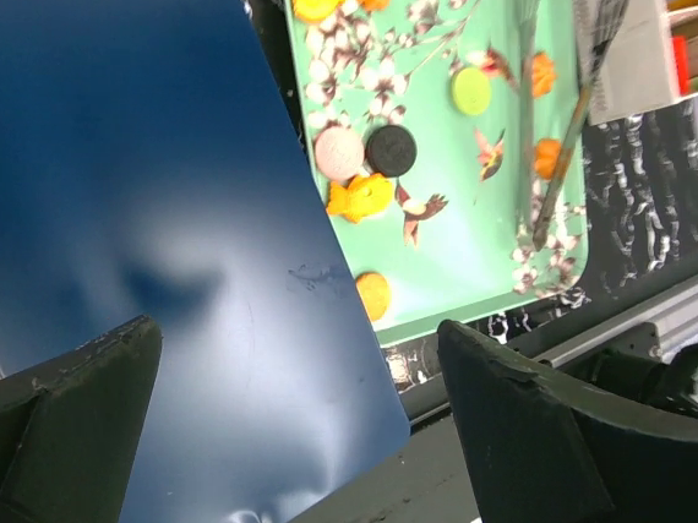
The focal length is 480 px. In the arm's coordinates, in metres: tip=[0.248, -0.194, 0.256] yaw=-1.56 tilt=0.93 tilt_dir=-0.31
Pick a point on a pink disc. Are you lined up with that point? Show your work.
Pink disc: pixel (339, 145)
Spot straight below the gripper: (207, 295)
Offset right in the picture ~ 0.123 m
Offset up in the picture ~ 0.120 m
Picture right, in the arm's axes = (cos(yaw), sin(yaw)) = (cos(-1.56), sin(-1.56)) = (0.011, -1.000)
Picture up, in the arm's axes = (-sin(yaw), cos(yaw)) = (1.000, 0.011)
Move = offset right * picture right + offset up * picture up = 0.123 * (0.011, -1.000) + 0.120 * (1.000, 0.011) = (0.121, -0.122) m
New position = tip + move = (0.248, -0.194) + (0.121, -0.122) = (0.369, -0.316) m
Length of the move = sqrt(0.121**2 + (-0.122)**2) = 0.172 m
Lined up (within 0.02 m)? 0.172 >= 0.02, so no
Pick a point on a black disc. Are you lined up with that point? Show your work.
Black disc: pixel (392, 151)
Spot straight below the gripper: (207, 295)
Offset right in the picture ~ 0.170 m
Offset up in the picture ~ 0.117 m
Picture right, in the arm's axes = (cos(yaw), sin(yaw)) = (cos(-1.56), sin(-1.56)) = (0.011, -1.000)
Picture up, in the arm's axes = (-sin(yaw), cos(yaw)) = (1.000, 0.011)
Move = offset right * picture right + offset up * picture up = 0.170 * (0.011, -1.000) + 0.117 * (1.000, 0.011) = (0.119, -0.169) m
New position = tip + move = (0.248, -0.194) + (0.119, -0.169) = (0.367, -0.363) m
Length of the move = sqrt(0.119**2 + (-0.169)**2) = 0.207 m
Lined up (within 0.02 m)? 0.207 >= 0.02, so no
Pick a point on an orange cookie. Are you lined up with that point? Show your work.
Orange cookie: pixel (372, 285)
Spot straight below the gripper: (207, 295)
Offset right in the picture ~ 0.160 m
Offset up in the picture ~ 0.001 m
Picture right, in the arm's axes = (cos(yaw), sin(yaw)) = (cos(-1.56), sin(-1.56)) = (0.011, -1.000)
Picture up, in the arm's axes = (-sin(yaw), cos(yaw)) = (1.000, 0.011)
Move = offset right * picture right + offset up * picture up = 0.160 * (0.011, -1.000) + 0.001 * (1.000, 0.011) = (0.003, -0.160) m
New position = tip + move = (0.248, -0.194) + (0.003, -0.160) = (0.251, -0.354) m
Length of the move = sqrt(0.003**2 + (-0.160)**2) = 0.160 m
Lined up (within 0.02 m)? 0.160 >= 0.02, so no
